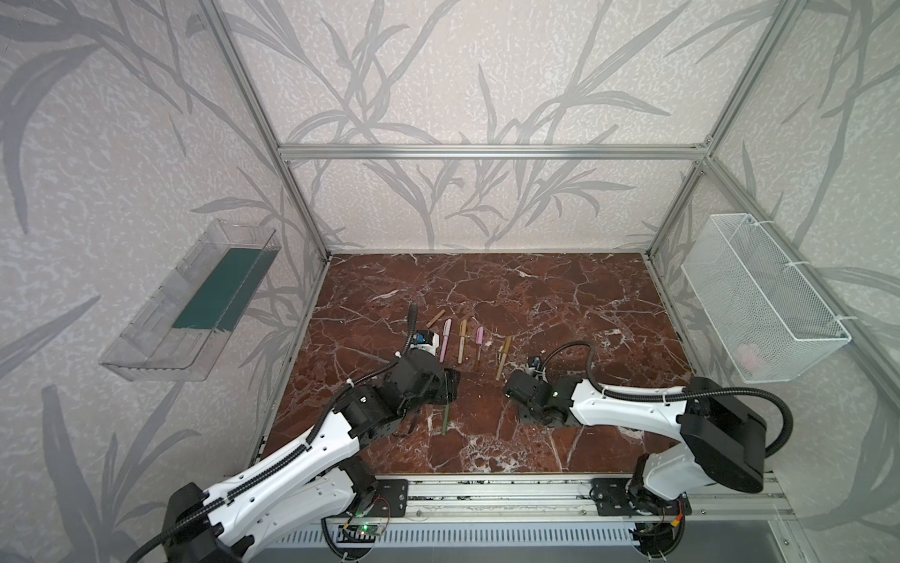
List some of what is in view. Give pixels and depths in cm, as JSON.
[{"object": "brown pen", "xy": [440, 314], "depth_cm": 106.8}, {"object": "tan pen", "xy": [463, 323], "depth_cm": 103.8}, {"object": "aluminium base rail", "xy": [561, 499], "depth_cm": 76.6}, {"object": "pink item in basket", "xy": [746, 355], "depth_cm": 74.8}]
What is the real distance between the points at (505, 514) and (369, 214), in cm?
93.7
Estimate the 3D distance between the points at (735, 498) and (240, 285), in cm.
113.5
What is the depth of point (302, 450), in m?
0.470
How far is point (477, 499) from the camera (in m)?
0.766
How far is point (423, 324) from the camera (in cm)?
104.7
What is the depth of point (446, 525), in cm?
73.3
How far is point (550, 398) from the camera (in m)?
0.624
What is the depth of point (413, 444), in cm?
83.0
